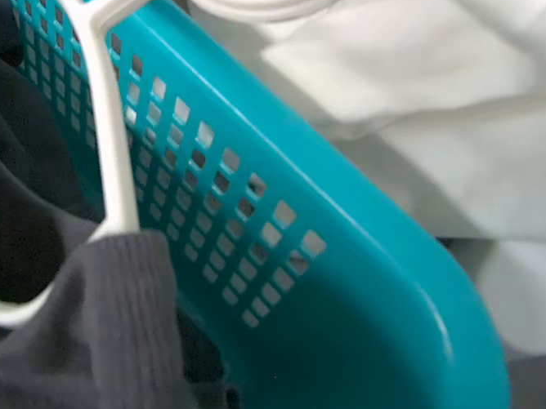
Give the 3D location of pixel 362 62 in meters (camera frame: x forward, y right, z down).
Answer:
(0.175, 0.026, -0.041)

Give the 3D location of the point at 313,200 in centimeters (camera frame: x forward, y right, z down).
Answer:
(14.8, 0.9, -0.2)

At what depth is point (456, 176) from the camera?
0.203 metres

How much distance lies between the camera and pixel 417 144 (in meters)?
0.204

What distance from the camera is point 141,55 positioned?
15.9 centimetres

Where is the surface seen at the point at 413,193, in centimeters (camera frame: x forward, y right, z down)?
(21.4, 4.6, -0.6)

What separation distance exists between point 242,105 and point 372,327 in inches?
2.46

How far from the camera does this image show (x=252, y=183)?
16.2 centimetres

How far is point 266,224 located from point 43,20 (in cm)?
10.7

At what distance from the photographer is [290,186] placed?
15.2 cm

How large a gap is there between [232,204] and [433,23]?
0.074 m

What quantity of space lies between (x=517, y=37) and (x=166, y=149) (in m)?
0.102

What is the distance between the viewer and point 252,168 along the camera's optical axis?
0.517 feet

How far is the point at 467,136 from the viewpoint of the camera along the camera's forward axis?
0.194 metres

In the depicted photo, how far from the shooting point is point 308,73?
181 mm

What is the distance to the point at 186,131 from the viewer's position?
16.8 centimetres
